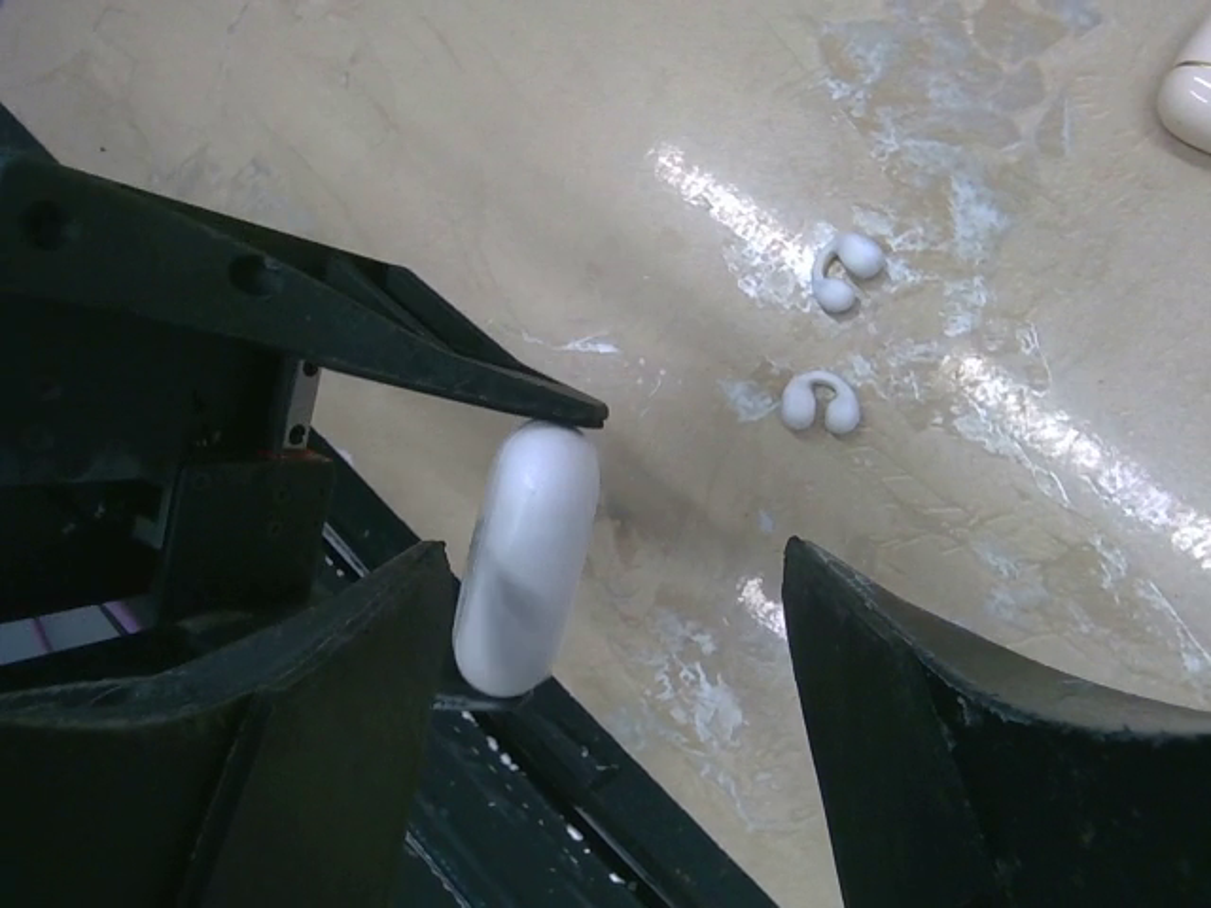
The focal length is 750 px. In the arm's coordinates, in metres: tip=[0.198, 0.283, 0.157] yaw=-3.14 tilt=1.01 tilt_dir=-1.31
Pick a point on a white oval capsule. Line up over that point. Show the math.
White oval capsule: at (526, 557)
Where the gripper would land: (762, 542)
Gap right in the picture ≈ -0.025 m
Gap up in the picture ≈ -0.002 m
Picture right, in the arm's axes = (cos(yaw), sin(yaw)) = (cos(-3.14), sin(-3.14)) = (-1.000, -0.002)
Picture up, in the arm's axes = (-sin(yaw), cos(yaw)) = (0.002, -1.000)
Move = gap right × picture right + gap up × picture up = -0.025 × (-1.000, -0.002) + (-0.002) × (0.002, -1.000) = (0.025, 0.002) m
Goal = tip + move = (0.198, 0.283) + (0.025, 0.002) = (0.223, 0.285) m
Distance to move = √(0.025² + 0.002²) = 0.025 m
Lined up to begin with (within 0.02 m)? 0.025 ≥ 0.02, so no
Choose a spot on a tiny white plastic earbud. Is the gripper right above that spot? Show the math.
Tiny white plastic earbud: at (842, 415)
Where the gripper would land: (762, 542)
Gap right in the picture ≈ 0.032 m
Gap up in the picture ≈ 0.045 m
Picture right, in the arm's axes = (cos(yaw), sin(yaw)) = (cos(-3.14), sin(-3.14)) = (-1.000, -0.002)
Picture up, in the arm's axes = (-sin(yaw), cos(yaw)) = (0.002, -1.000)
Move = gap right × picture right + gap up × picture up = 0.032 × (-1.000, -0.002) + 0.045 × (0.002, -1.000) = (-0.032, -0.045) m
Goal = tip + move = (0.198, 0.283) + (-0.032, -0.045) = (0.166, 0.238) m
Distance to move = √((-0.032)² + (-0.045)²) = 0.055 m
Lined up (within 0.02 m)? 0.055 ≥ 0.02, so no
